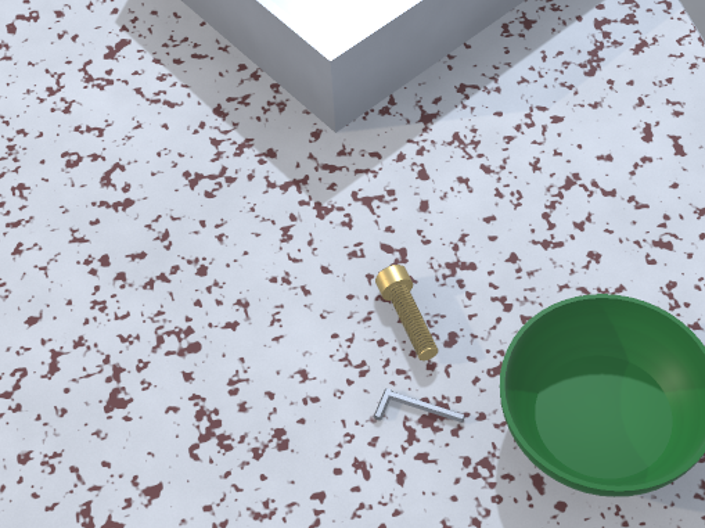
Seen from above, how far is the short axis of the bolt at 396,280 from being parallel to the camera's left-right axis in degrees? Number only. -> 18
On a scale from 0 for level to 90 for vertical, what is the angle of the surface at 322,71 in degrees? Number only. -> 90
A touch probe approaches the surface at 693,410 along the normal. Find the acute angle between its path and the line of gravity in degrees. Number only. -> 50
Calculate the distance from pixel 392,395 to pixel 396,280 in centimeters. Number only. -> 5.4
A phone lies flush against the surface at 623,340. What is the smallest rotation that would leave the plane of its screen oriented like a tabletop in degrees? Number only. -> 47
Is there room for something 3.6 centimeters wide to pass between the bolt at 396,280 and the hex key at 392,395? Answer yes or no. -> no
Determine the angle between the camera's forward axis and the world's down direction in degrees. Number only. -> 34
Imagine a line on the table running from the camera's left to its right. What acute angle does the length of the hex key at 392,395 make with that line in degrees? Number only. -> 22
